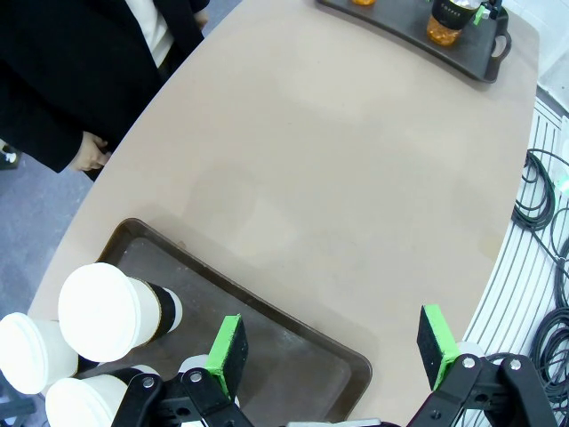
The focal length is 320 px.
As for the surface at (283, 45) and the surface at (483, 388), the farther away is the surface at (283, 45).
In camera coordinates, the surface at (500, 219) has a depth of 42 centimeters.
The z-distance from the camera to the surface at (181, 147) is 46 centimeters.
